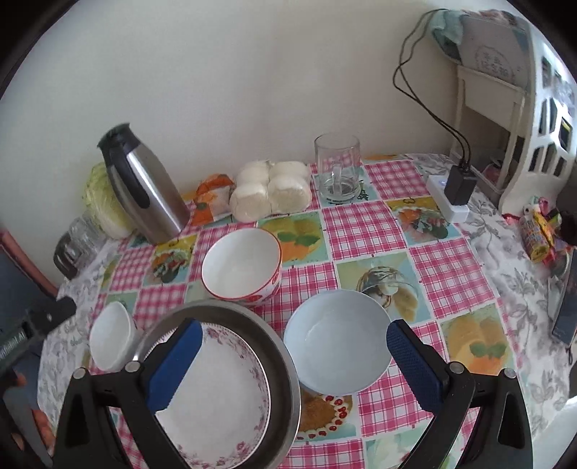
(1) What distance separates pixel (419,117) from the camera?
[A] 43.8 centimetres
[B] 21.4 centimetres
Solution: [A] 43.8 centimetres
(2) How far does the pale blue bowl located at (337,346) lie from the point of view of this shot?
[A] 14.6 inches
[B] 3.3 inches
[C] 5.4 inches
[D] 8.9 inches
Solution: [D] 8.9 inches
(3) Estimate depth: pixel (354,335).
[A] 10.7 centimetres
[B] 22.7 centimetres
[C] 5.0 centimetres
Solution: [B] 22.7 centimetres
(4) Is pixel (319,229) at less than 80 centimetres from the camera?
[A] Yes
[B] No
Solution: [A] Yes
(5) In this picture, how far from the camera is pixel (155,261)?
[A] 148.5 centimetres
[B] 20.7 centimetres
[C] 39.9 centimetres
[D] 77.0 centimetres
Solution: [C] 39.9 centimetres
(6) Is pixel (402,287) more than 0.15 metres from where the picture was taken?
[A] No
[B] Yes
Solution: [B] Yes
